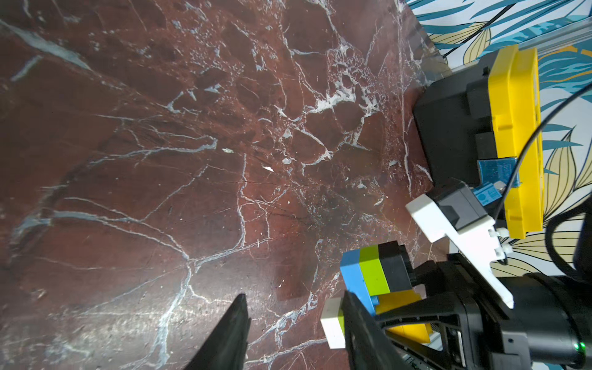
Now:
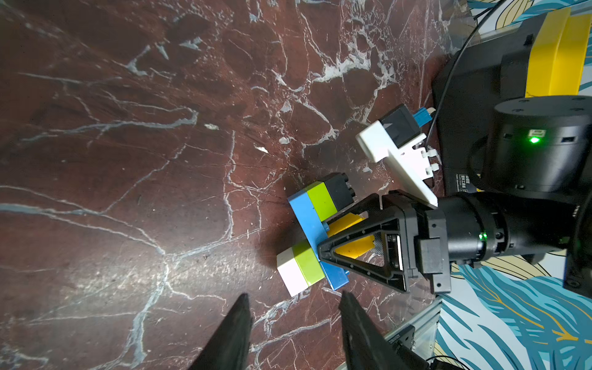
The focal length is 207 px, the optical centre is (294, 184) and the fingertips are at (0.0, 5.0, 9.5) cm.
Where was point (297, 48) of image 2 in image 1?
[293, 88]
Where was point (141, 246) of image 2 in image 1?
[170, 250]
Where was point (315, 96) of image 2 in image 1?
[311, 124]
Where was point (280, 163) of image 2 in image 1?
[284, 180]
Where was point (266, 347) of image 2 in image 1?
[278, 360]
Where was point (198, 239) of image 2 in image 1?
[216, 246]
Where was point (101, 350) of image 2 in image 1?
[132, 347]
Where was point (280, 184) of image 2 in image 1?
[284, 199]
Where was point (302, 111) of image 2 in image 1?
[301, 137]
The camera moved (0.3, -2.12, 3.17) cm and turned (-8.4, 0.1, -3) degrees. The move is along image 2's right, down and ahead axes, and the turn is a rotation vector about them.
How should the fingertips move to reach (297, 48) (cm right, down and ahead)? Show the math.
Same point in image 1: (293, 88)
Lens distortion: small
Without the rotation = (293, 88) rotated by (8.4, -0.1, 3) degrees = (299, 48)
Shift in x = 299 - 297 = 2 px, too small to triangulate
Depth ≈ 21.2 cm
Right of the camera ≈ 0.3 cm
Down from the camera ≈ -13.1 cm
From the fingertips = (right, down, depth) - fingertips = (0.3, -13.1, 21.2) - (0.0, 5.0, 9.5) = (0.3, -18.1, 11.7) cm
Would the fingertips close on that exact spot? no
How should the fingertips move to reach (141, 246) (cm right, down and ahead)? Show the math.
Same point in image 1: (170, 250)
Lens distortion: small
Without the rotation = (170, 250) rotated by (8.4, -0.1, 3) degrees = (171, 212)
Shift in y = 212 - 246 = -34 px
Pixels from centre = 212 - 184 = 28 px
Depth = (focal length · move down - pixels from centre · move ahead) / shift = (207 · (-2.12) - 28 · 3.17) / (-34) = (-438.84 - 88.76) / (-34) = -527.6 / (-34) = 15.5 cm
Right of the camera ≈ -11.5 cm
Down from the camera ≈ 4.4 cm
From the fingertips = (right, down, depth) - fingertips = (-11.5, 4.4, 15.5) - (0.0, 5.0, 9.5) = (-11.5, -0.6, 6.0) cm
Would the fingertips close on that exact spot? no
